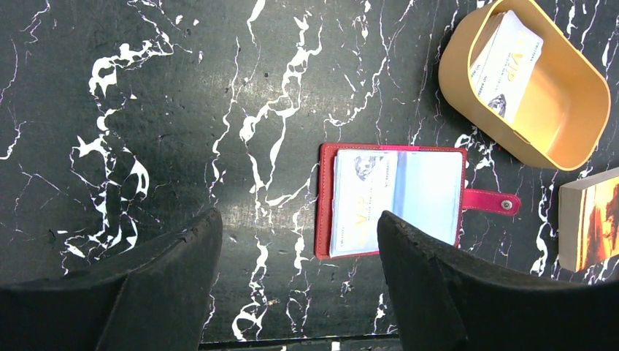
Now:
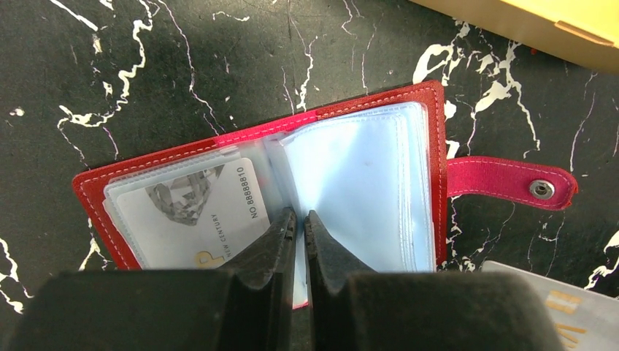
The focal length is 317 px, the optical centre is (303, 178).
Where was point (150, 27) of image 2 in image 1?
[372, 95]
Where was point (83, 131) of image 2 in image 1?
[331, 126]
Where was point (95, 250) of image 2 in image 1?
[307, 185]
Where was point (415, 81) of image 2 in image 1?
[455, 147]
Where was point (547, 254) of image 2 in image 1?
[503, 264]
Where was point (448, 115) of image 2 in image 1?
[466, 167]
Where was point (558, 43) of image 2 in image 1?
[511, 141]
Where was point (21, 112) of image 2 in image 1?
[314, 111]
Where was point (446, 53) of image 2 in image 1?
[468, 139]
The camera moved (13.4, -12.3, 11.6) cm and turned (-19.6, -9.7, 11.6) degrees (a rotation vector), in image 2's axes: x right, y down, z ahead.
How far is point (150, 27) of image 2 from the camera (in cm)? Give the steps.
In image 1: (372, 95)
Lens distortion: small
Corrected for the turn = (372, 95) rotated by (19.6, 9.7, -11.6) degrees = (414, -69)
Disparity in x = 414 - 150 = 264 px
Pixels from centre = 414 - 303 = 111 px
Depth = (focal length * move right - pixels from centre * move ahead) / disparity = (317 * 13.4 - 111 * 11.6) / 264 = (4247.8 - 1287.6) / 264 = 2960.2 / 264 = 11.2 cm
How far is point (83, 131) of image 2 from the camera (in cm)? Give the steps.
In image 1: (331, 126)
Lens distortion: small
Corrected for the turn = (331, 126) rotated by (19.6, 9.7, -11.6) degrees = (369, -12)
Disparity in x = 369 - 83 = 286 px
Pixels from centre = 369 - 303 = 66 px
Depth = (focal length * move right - pixels from centre * move ahead) / disparity = (317 * 13.4 - 66 * 11.6) / 286 = (4247.8 - 765.6) / 286 = 3482.2 / 286 = 12.2 cm
